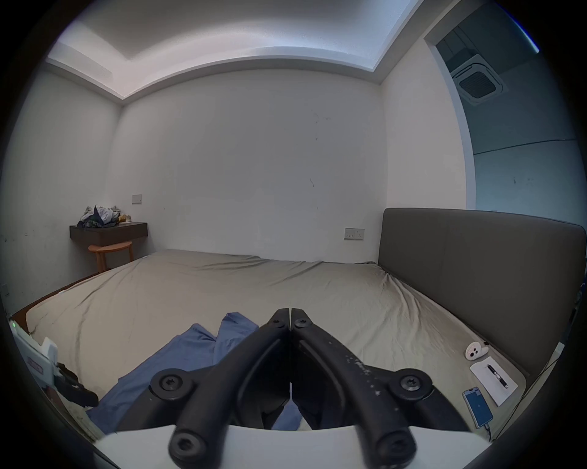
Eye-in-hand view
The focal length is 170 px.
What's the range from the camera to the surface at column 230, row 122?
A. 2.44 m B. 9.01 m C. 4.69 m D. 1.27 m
D. 1.27 m
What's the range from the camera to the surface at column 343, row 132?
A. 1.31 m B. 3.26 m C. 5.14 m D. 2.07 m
A. 1.31 m
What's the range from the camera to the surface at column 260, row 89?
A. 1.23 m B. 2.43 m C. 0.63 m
A. 1.23 m
